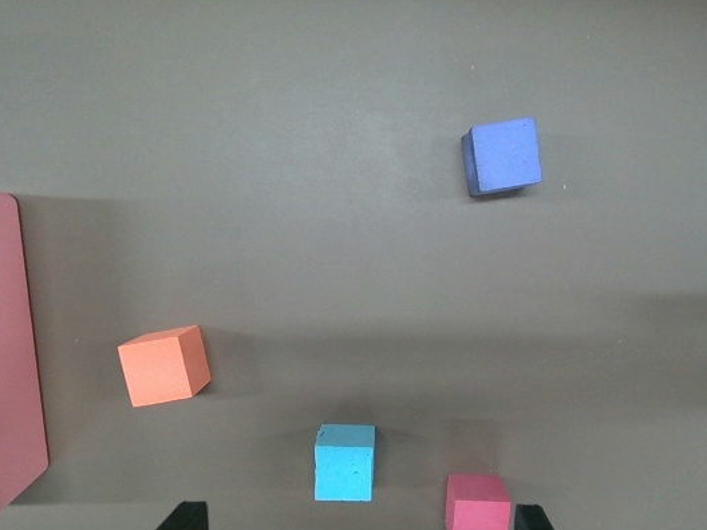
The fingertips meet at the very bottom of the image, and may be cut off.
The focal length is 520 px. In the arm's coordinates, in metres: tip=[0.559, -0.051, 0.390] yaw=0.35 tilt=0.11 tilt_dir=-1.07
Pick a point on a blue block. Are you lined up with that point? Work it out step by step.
Blue block: at (346, 462)
Going straight down, the gripper lands at: (380, 305)
Gap right in the picture ~ -0.036 m
Gap up in the picture ~ -0.145 m
Picture right, in the arm's axes = (cos(yaw), sin(yaw)) = (cos(0.35), sin(0.35)) = (0.939, 0.343)
Picture up, in the arm's axes = (-sin(yaw), cos(yaw)) = (-0.343, 0.939)
Move = gap right * picture right + gap up * picture up = -0.036 * (0.939, 0.343) + (-0.145) * (-0.343, 0.939) = (0.016, -0.149) m
Target = tip + move = (0.559, -0.051) + (0.016, -0.149) = (0.575, -0.200) m
Length of the move = sqrt(0.016**2 + (-0.149)**2) = 0.150 m
Lined up (within 0.02 m)? 0.150 >= 0.02, so no
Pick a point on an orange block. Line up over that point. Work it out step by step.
Orange block: at (165, 366)
Going straight down, the gripper lands at: (380, 305)
Gap right in the picture ~ -0.207 m
Gap up in the picture ~ -0.044 m
Picture right, in the arm's axes = (cos(yaw), sin(yaw)) = (cos(0.35), sin(0.35)) = (0.939, 0.343)
Picture up, in the arm's axes = (-sin(yaw), cos(yaw)) = (-0.343, 0.939)
Move = gap right * picture right + gap up * picture up = -0.207 * (0.939, 0.343) + (-0.044) * (-0.343, 0.939) = (-0.179, -0.112) m
Target = tip + move = (0.559, -0.051) + (-0.179, -0.112) = (0.380, -0.163) m
Length of the move = sqrt((-0.179)**2 + (-0.112)**2) = 0.211 m
Lined up to begin with (within 0.02 m)? 0.211 >= 0.02, so no
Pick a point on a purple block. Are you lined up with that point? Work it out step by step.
Purple block: at (504, 157)
Going straight down, the gripper lands at: (380, 305)
Gap right in the picture ~ 0.116 m
Gap up in the picture ~ 0.144 m
Picture right, in the arm's axes = (cos(yaw), sin(yaw)) = (cos(0.35), sin(0.35)) = (0.939, 0.343)
Picture up, in the arm's axes = (-sin(yaw), cos(yaw)) = (-0.343, 0.939)
Move = gap right * picture right + gap up * picture up = 0.116 * (0.939, 0.343) + 0.144 * (-0.343, 0.939) = (0.060, 0.175) m
Target = tip + move = (0.559, -0.051) + (0.060, 0.175) = (0.619, 0.124) m
Length of the move = sqrt(0.060**2 + 0.175**2) = 0.185 m
Lined up (within 0.02 m)? 0.185 >= 0.02, so no
